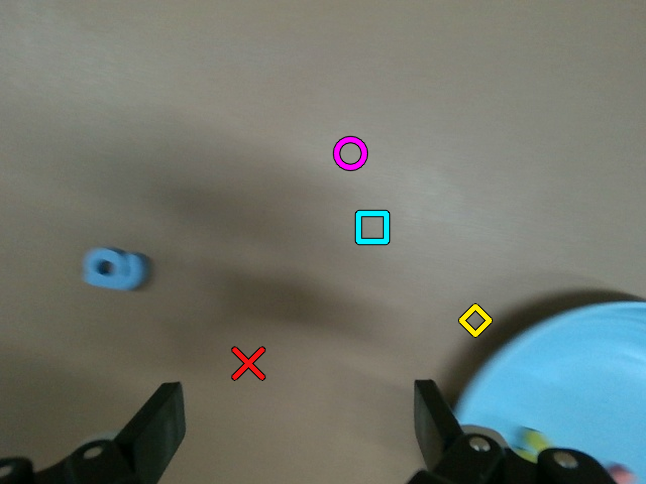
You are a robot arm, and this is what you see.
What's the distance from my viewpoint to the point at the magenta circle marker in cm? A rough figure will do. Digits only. 23
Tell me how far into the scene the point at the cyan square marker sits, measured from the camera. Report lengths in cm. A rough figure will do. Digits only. 23
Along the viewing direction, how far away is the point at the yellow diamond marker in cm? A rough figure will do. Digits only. 24
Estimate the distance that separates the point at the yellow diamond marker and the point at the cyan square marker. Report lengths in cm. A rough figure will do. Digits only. 9
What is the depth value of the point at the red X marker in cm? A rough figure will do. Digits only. 24
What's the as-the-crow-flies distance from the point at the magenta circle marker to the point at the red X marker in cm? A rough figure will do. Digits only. 14
